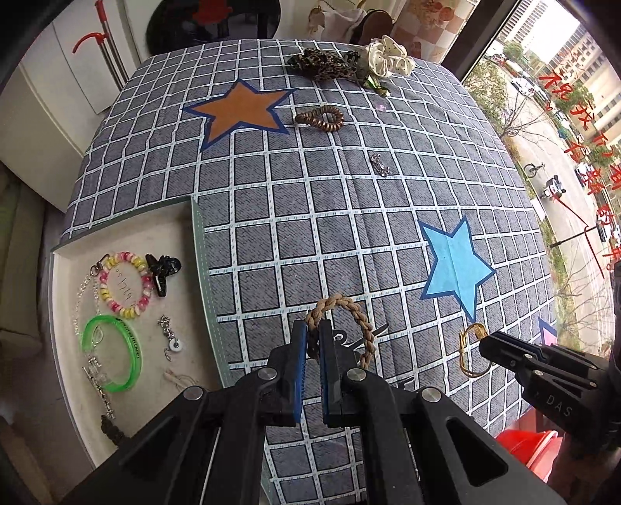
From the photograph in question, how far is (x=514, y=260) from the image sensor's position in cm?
26.8

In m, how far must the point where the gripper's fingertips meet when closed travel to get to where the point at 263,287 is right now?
0.094

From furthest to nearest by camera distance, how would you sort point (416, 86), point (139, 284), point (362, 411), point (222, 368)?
1. point (416, 86)
2. point (139, 284)
3. point (222, 368)
4. point (362, 411)

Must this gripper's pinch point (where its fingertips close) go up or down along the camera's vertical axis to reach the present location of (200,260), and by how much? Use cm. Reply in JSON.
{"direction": "up", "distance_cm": 3.9}

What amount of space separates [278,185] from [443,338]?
0.792 feet

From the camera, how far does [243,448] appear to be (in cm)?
4.7

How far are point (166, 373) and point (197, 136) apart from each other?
268 millimetres

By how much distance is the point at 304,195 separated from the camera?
240 millimetres

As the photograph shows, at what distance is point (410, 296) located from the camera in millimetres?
230

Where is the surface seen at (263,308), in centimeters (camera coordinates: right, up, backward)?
(-4.4, -3.8, -20.7)

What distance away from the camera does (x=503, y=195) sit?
11.82 inches

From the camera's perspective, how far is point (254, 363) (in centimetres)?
19.4

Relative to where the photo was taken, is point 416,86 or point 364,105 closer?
point 364,105

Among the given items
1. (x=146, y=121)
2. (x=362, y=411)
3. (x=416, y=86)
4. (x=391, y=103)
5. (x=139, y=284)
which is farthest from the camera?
(x=416, y=86)

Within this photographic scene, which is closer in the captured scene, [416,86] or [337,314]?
[337,314]

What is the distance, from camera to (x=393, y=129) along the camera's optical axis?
283 millimetres

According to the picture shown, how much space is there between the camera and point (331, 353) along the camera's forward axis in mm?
94

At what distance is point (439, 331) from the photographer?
0.225 m

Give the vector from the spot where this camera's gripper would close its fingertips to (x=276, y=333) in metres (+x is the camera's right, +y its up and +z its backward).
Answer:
(-0.032, -0.025, -0.073)

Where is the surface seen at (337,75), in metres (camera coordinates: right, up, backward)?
(0.035, 0.270, -0.260)

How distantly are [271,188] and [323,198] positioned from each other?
0.178ft

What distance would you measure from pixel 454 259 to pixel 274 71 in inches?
15.18

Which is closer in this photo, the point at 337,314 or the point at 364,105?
the point at 337,314

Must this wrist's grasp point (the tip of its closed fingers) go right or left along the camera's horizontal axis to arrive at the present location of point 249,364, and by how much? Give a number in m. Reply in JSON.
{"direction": "left", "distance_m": 0.056}

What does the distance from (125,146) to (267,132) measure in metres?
0.206

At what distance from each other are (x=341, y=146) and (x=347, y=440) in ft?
1.058

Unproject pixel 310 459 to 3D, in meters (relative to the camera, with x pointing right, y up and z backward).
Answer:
(-0.002, -0.187, -0.176)
